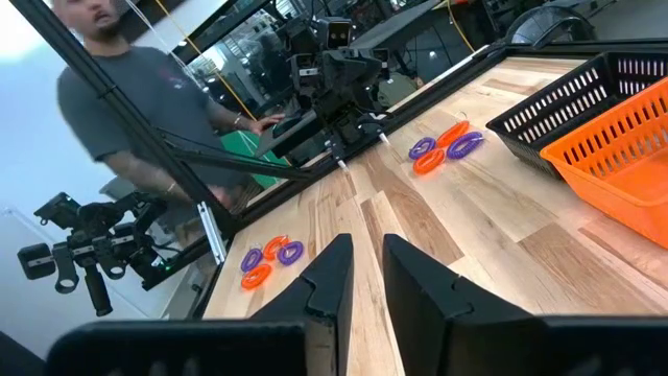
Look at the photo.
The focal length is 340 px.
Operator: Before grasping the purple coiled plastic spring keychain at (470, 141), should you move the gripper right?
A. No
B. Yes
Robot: B. Yes
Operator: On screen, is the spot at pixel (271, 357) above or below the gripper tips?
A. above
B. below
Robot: B. below
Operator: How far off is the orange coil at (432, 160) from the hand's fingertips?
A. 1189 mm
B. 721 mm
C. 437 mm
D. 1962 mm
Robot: C. 437 mm
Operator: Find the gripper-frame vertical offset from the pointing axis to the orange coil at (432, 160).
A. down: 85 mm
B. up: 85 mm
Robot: A. down: 85 mm
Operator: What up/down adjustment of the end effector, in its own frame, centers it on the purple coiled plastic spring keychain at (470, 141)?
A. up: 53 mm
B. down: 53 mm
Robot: B. down: 53 mm
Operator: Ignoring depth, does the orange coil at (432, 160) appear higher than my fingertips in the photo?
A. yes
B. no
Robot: A. yes
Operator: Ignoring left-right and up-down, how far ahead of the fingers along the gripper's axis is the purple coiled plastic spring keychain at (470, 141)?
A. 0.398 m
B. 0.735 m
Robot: A. 0.398 m
